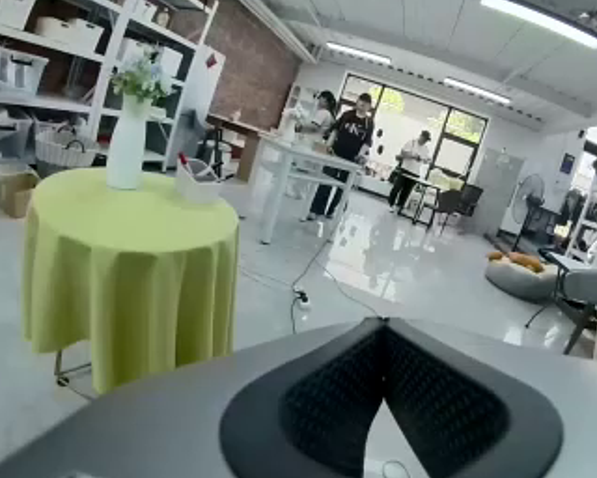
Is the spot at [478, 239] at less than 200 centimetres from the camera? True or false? False
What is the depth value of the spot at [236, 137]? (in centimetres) Around 390.7 centimetres
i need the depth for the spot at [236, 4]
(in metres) Around 3.295 metres
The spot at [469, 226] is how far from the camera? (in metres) Around 4.741 metres
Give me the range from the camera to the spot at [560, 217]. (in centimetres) Around 380.8 centimetres
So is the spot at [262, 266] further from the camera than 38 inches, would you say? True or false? True
